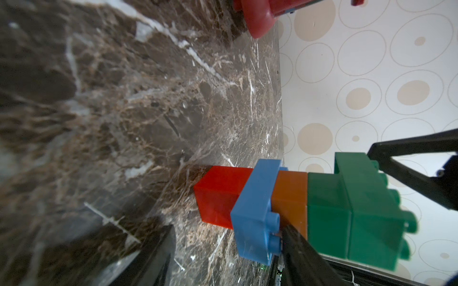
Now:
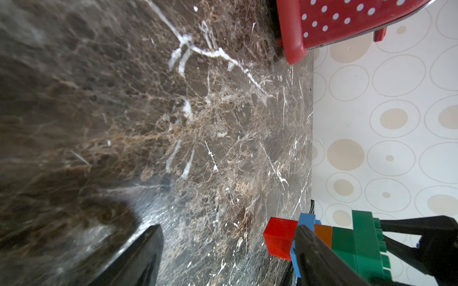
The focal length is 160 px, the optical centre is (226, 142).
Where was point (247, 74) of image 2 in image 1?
[188, 49]
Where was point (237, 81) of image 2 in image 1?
[167, 62]
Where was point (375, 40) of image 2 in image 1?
[354, 4]
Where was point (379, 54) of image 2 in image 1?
[343, 30]
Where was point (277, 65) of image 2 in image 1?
[237, 40]
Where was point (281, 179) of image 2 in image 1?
hidden
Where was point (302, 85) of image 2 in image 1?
[269, 67]
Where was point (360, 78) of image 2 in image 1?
[326, 57]
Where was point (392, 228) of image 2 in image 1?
moved
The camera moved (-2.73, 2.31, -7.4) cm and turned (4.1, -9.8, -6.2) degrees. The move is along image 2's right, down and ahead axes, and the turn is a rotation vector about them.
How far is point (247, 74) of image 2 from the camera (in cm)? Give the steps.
In image 1: (188, 49)
Lens distortion: small, but non-square pixels can throw off triangulation
Depth ≈ 19.8 cm
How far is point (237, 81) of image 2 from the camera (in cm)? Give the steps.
In image 1: (167, 62)
Lens distortion: small
Corrected for the turn = (167, 62) rotated by (-4.1, 9.8, 6.2) degrees = (205, 75)
Disparity in x = 205 - 237 = -32 px
Pixels from centre = 205 - 226 = -21 px
Depth = (focal length × move right - pixels from centre × move ahead) / disparity = (160 × (-2.73) - (-21) × (-7.4)) / (-32) = (-436.8 - 155.4) / (-32) = -592.2 / (-32) = 18.5 cm
